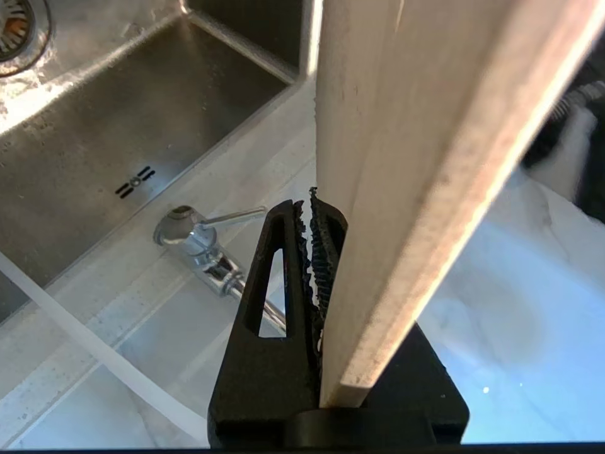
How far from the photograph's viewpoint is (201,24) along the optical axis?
563 millimetres

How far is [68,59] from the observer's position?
0.477m

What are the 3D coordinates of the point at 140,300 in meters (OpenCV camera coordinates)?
(-0.202, 0.091, 0.485)

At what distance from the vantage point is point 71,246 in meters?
0.414

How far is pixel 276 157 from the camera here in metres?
0.596

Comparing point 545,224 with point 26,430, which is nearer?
point 26,430

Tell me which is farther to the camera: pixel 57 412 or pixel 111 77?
pixel 111 77

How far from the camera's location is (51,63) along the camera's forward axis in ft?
1.520

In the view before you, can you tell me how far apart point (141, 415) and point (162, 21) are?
51.1 cm

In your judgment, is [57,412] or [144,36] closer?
[57,412]

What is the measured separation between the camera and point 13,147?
0.451m

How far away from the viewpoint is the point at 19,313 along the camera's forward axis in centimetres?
37.9

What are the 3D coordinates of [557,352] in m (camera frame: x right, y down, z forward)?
(0.308, 0.153, 0.516)

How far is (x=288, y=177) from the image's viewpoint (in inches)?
23.31

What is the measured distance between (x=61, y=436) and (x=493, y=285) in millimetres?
548

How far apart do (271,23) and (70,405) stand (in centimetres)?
51.1

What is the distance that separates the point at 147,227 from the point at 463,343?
401 millimetres

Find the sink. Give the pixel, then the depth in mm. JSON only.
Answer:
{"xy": [74, 145], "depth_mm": 464}
